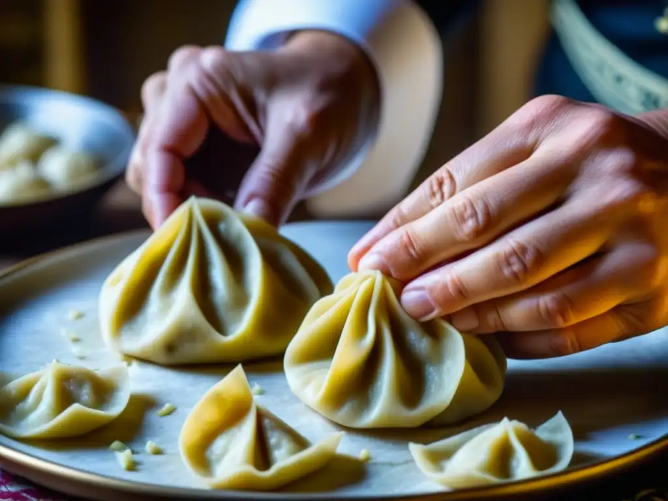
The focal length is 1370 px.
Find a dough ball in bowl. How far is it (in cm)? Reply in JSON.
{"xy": [67, 166], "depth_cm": 76.9}
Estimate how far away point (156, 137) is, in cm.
66.0
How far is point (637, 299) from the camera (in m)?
0.536
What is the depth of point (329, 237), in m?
0.688
